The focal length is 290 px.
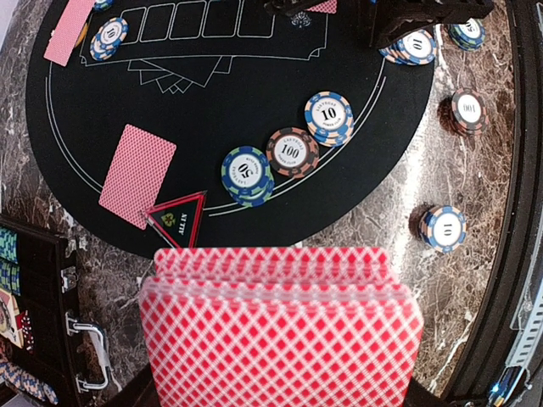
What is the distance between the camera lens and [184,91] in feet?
0.823

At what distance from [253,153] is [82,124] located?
0.198 meters

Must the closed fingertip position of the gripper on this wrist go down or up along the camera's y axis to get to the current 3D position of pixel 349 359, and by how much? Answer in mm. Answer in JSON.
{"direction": "up", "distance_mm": 21}

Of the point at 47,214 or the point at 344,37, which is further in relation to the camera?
the point at 47,214

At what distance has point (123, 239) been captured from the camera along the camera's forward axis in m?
0.270

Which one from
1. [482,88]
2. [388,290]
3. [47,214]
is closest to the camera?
[388,290]

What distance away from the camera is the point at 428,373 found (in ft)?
0.808

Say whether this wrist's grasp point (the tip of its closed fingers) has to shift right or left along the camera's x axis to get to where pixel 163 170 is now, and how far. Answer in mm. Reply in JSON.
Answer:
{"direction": "left", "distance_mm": 96}

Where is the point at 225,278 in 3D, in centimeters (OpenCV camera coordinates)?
(-0.9, 1.7, 6.5)

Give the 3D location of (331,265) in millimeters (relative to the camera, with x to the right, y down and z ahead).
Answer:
(16, 14, 66)

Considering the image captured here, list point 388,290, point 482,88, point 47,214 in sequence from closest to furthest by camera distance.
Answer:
point 388,290, point 482,88, point 47,214

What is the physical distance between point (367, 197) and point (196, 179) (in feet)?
0.499

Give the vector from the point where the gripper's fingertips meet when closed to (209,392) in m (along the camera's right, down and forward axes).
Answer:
(-0.016, -0.007, -0.031)

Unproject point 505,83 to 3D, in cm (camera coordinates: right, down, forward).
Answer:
(25.3, -12.7, 21.3)

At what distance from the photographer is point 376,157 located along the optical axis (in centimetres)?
23.6

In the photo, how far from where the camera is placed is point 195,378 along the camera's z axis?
0.202 feet

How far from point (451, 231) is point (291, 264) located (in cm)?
21.1

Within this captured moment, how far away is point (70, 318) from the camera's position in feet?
0.860

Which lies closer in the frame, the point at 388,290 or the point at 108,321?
the point at 388,290

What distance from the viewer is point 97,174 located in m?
0.268

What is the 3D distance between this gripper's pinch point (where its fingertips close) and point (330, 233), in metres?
0.168

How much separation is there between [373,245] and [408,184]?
0.206 ft

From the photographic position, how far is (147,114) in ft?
0.843

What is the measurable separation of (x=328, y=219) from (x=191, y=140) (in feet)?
0.461

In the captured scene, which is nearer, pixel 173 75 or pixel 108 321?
pixel 173 75

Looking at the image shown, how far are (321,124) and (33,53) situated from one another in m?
0.390

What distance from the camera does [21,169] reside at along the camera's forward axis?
28.6 centimetres
